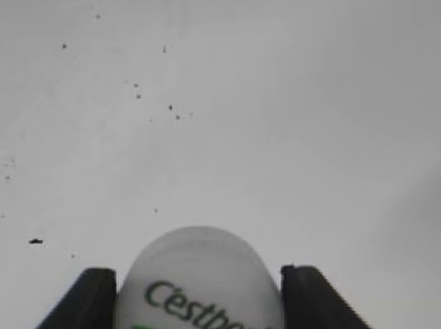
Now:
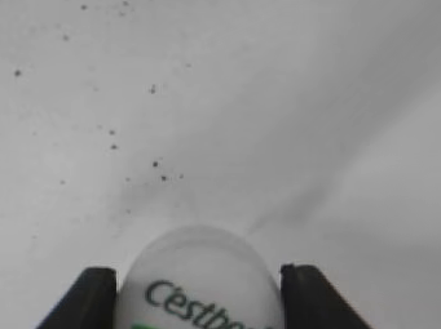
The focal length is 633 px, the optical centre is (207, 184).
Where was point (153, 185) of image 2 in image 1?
[169, 124]
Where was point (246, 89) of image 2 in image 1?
[233, 46]
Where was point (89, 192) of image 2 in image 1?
[123, 133]
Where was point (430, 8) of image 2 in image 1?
out of view
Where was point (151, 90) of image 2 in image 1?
[163, 52]
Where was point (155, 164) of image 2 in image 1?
[170, 108]
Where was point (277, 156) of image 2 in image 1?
[261, 96]
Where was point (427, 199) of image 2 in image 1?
[378, 121]
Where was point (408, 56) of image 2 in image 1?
[354, 10]
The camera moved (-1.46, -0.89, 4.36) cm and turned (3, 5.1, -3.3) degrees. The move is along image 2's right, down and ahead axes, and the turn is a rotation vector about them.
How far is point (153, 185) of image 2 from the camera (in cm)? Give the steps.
Same point in image 1: (169, 124)
Lens distortion: small
Without the rotation = (169, 124) rotated by (-3, -5.1, 3.3) degrees = (115, 153)
Shift in x = 115 - 153 = -38 px
Pixels from centre = 115 - 207 = -92 px
Depth = (focal length * move right - pixels from centre * move ahead) / shift = (633 * (-1.46) - (-92) * 4.36) / (-38) = (-924.18 - (-401.12)) / (-38) = -523.06 / (-38) = 13.8 cm
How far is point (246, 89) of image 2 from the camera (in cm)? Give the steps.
Same point in image 1: (233, 46)
Lens distortion: small
Without the rotation = (233, 46) rotated by (-3, -5.1, 3.3) degrees = (184, 80)
Shift in x = 184 - 246 = -62 px
Pixels from centre = 184 - 207 = -23 px
Depth = (focal length * move right - pixels from centre * move ahead) / shift = (633 * (-1.46) - (-23) * 4.36) / (-62) = (-924.18 - (-100.28)) / (-62) = -823.9 / (-62) = 13.3 cm
